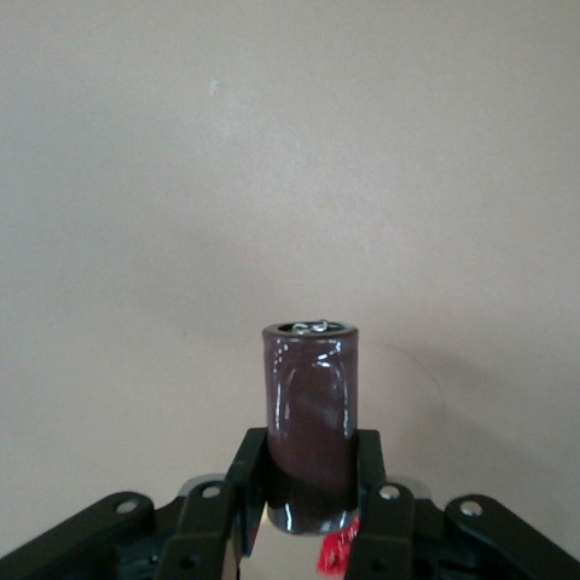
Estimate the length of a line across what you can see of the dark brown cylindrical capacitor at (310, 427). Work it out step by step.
Real size: about 2.8 cm
Edge pixels: (267, 427), (355, 427)
Apparent size = 355 - 267 = 88 px
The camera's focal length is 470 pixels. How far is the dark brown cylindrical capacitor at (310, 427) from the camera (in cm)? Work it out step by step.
Depth = focal length * real size / apparent size = 470 * 2.8 / 88 = 15.0 cm
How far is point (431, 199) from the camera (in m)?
0.262
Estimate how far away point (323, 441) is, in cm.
14.2
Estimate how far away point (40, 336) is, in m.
0.315
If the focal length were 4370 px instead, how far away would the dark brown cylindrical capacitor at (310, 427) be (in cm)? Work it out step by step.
Depth = focal length * real size / apparent size = 4370 * 2.8 / 88 = 139.0 cm
